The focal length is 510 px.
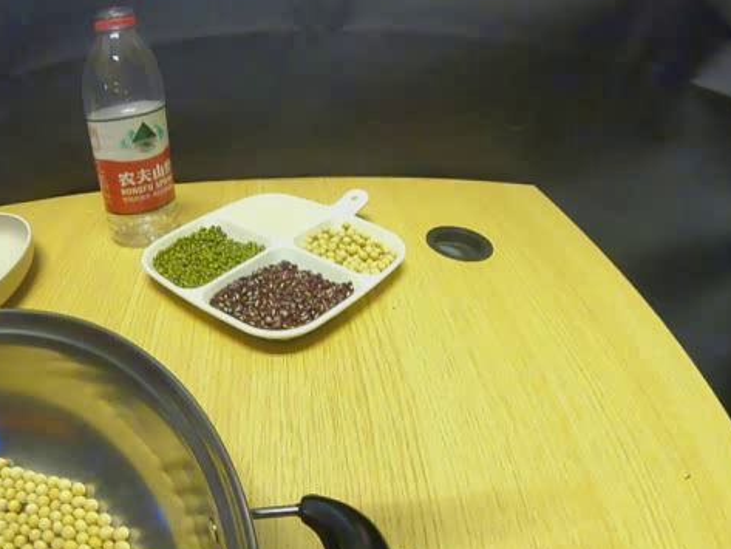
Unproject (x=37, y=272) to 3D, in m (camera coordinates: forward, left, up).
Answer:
(0.349, 0.269, 0.013)

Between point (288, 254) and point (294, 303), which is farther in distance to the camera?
point (288, 254)

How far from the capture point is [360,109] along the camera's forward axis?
1.606ft

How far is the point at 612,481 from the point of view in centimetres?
21.5

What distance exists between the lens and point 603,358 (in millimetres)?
302

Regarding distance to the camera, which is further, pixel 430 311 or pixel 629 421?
pixel 430 311

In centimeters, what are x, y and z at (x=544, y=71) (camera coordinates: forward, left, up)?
(47.4, -20.2, 25.4)

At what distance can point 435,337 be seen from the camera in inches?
11.98

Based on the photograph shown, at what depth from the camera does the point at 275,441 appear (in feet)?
0.733

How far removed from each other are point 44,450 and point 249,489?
10.3 centimetres

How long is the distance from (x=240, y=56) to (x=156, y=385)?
403mm

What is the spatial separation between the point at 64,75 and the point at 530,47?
474 millimetres

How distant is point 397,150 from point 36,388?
0.443 meters

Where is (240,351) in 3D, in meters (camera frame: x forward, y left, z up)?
(0.280, 0.073, -0.051)

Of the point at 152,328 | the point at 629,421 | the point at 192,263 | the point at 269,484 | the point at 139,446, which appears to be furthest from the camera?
the point at 192,263

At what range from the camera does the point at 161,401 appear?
157 millimetres

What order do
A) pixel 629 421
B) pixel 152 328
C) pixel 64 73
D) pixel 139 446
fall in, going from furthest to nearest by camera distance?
1. pixel 64 73
2. pixel 152 328
3. pixel 629 421
4. pixel 139 446

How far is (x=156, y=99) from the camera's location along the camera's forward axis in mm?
331

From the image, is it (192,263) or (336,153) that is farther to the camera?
(336,153)

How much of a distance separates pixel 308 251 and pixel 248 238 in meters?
0.054

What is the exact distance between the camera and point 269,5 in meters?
0.405

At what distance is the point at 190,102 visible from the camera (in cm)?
45.6

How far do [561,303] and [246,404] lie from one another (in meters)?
0.243
